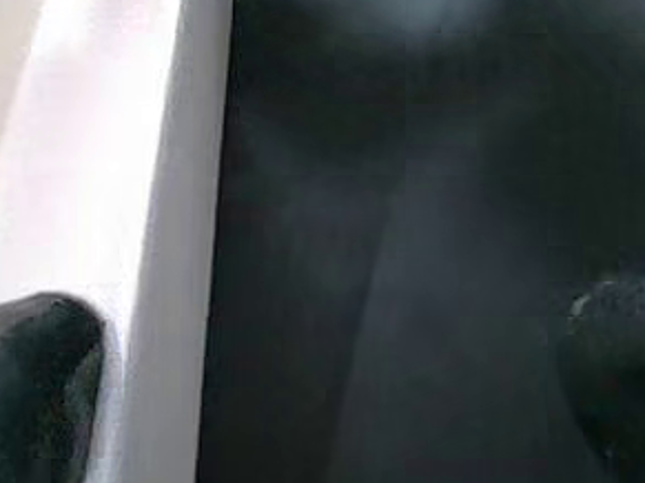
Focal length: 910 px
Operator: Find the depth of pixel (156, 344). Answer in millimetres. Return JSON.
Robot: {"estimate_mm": 113}
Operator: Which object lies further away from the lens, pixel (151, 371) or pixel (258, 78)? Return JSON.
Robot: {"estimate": "pixel (258, 78)"}
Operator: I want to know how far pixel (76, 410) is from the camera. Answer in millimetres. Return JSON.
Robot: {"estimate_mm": 85}
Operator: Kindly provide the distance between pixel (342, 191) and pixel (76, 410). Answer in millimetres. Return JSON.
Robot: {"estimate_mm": 118}
